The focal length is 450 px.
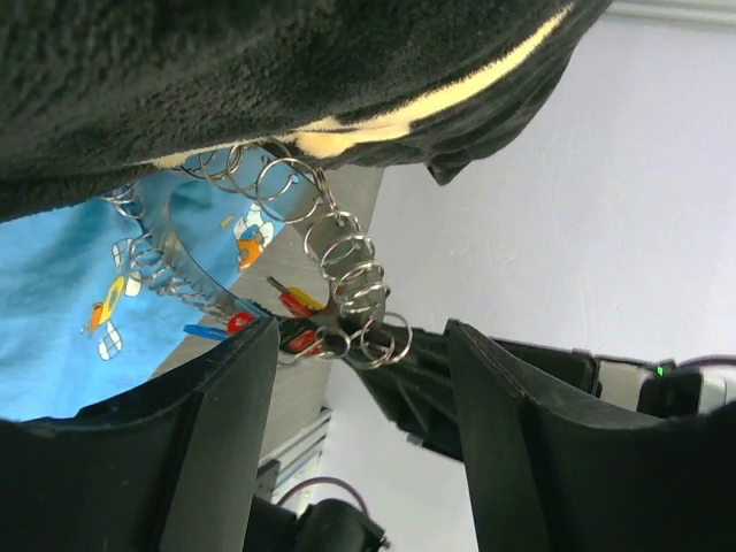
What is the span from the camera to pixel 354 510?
441mm

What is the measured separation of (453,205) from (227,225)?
19.63 inches

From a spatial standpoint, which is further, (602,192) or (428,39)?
(602,192)

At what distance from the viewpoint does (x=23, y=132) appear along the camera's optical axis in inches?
2.48

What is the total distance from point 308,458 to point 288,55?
70.2 cm

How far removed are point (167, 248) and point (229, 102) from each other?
178 millimetres

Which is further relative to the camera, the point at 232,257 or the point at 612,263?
the point at 612,263

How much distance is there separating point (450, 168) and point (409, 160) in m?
0.206

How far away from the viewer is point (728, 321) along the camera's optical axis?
626 mm

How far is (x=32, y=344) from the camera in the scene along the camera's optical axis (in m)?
0.187

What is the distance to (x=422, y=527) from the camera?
0.710 metres

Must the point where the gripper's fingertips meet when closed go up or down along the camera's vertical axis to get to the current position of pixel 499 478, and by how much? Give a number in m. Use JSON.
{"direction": "down", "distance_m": 0.021}

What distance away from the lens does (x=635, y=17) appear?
0.677 meters

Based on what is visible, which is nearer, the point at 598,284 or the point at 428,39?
the point at 428,39

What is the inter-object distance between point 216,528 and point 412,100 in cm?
12.0

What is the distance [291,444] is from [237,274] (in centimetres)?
35.0

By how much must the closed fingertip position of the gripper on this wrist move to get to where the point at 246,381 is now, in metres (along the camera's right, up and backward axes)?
(-0.025, -0.006, 0.048)

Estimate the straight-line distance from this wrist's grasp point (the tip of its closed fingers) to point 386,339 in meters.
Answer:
0.060

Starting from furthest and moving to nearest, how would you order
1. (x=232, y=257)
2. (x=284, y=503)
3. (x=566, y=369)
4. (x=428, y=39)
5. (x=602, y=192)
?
(x=602, y=192) → (x=284, y=503) → (x=232, y=257) → (x=566, y=369) → (x=428, y=39)

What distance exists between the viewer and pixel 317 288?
0.547 metres

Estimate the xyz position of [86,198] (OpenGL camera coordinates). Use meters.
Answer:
(-0.066, 0.019, -0.106)

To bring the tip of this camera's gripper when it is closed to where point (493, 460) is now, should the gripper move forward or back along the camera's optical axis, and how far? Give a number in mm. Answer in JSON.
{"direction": "back", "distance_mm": 62}

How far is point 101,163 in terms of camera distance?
0.088 meters

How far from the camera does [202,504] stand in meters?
0.076

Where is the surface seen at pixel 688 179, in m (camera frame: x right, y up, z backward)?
(0.467, 0.143, -0.649)

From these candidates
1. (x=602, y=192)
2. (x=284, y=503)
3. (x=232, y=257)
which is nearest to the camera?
(x=232, y=257)

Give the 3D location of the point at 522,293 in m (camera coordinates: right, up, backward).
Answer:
(0.238, -0.024, -0.691)
